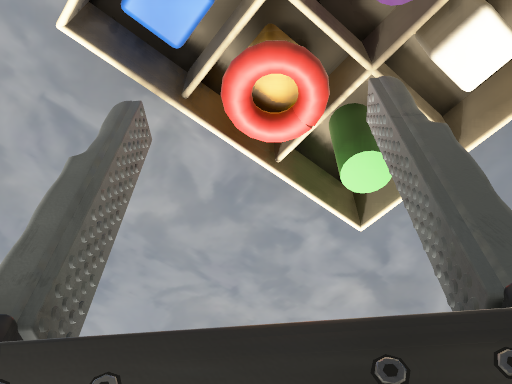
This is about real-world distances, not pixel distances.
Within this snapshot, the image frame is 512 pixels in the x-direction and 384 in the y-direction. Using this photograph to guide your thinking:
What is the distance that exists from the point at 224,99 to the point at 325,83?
0.04 metres

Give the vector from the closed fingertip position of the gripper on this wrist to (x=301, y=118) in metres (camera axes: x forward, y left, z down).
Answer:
(0.008, -0.018, 0.002)

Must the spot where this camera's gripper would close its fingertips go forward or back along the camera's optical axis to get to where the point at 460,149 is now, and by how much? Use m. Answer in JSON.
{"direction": "back", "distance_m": 0.051}

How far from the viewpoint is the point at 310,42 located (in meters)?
0.19

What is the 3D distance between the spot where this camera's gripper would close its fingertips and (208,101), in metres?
0.04

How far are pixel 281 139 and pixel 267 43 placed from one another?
0.04m

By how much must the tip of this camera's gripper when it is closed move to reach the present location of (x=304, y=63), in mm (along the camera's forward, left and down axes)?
(-6, -17, -15)

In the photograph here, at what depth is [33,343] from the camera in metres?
0.07

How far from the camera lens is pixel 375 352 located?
5.9cm

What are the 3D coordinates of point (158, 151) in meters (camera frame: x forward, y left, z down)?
(0.231, 0.050, -0.021)

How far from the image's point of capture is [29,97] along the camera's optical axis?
0.21 meters

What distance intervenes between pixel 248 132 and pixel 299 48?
0.04 metres

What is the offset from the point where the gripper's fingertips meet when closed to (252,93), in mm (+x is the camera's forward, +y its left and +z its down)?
(14, 1, -9)

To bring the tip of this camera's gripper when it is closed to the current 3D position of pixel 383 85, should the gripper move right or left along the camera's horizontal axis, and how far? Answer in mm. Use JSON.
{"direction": "right", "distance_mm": 43}

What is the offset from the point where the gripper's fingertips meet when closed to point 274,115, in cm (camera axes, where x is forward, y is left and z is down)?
(1.2, -0.7, 0.0)

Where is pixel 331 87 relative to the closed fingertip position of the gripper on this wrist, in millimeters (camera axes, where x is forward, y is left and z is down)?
(26, -32, -14)

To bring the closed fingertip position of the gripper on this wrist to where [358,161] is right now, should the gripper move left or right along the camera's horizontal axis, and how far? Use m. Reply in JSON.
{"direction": "right", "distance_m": 0.042}

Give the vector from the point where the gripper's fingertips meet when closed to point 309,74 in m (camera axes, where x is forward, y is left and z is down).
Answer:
(-0.004, -0.019, -0.012)

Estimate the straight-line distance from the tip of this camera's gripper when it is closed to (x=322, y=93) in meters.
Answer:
0.03

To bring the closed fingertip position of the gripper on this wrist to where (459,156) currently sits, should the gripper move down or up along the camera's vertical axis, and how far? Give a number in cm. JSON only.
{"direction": "down", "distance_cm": 2.1}
